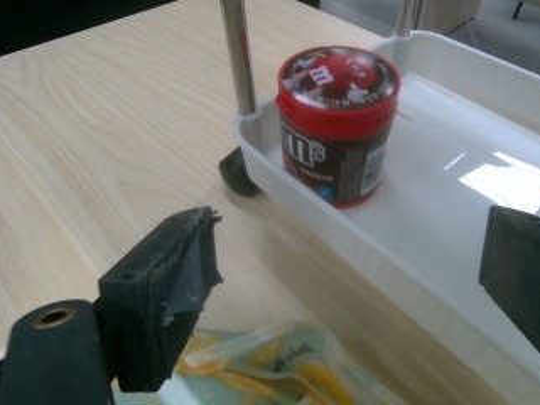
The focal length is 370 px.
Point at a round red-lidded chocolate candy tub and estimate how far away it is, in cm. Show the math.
Location: (338, 127)
Endpoints: (281, 117), (388, 132)
Size in the image = √((388 − 281)² + (132 − 117)²) = 108 px
Real size ≈ 5.8 cm
Depth = focal length × real size ÷ size in the image = 370 × 5.8 ÷ 108 = 19.9 cm
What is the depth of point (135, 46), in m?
0.440
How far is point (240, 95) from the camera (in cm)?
22.7
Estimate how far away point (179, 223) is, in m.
0.088
